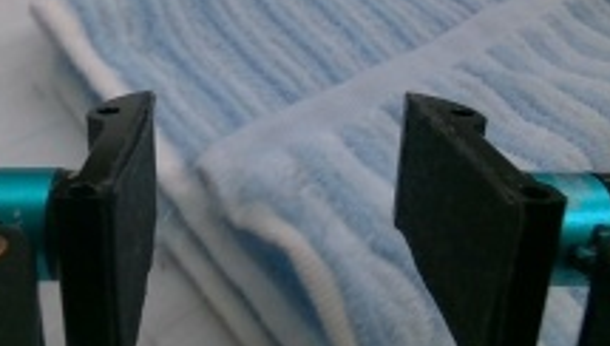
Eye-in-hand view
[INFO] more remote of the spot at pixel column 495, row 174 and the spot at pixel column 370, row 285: the spot at pixel column 370, row 285
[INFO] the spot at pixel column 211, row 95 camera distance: 16.9 cm
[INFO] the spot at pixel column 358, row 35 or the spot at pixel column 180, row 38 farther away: the spot at pixel column 358, row 35
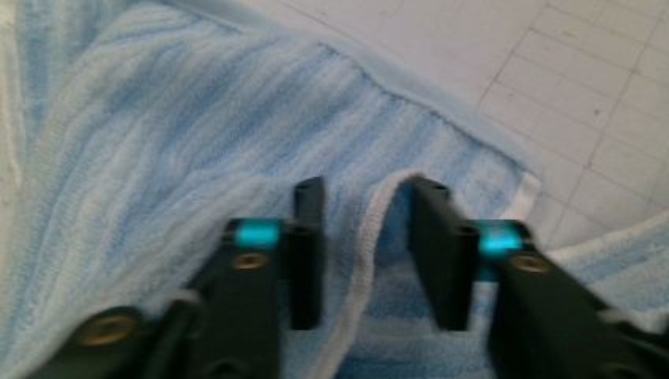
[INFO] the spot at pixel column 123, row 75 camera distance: 12.6 cm
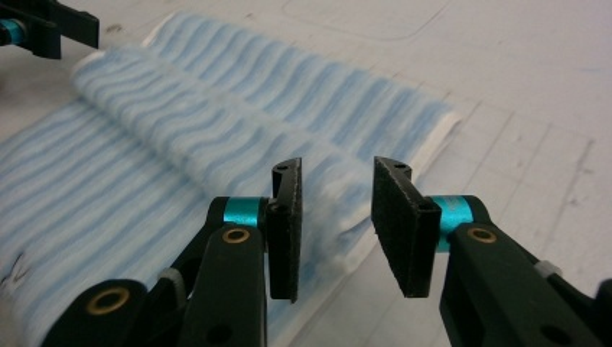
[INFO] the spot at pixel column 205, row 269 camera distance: 5.8 cm
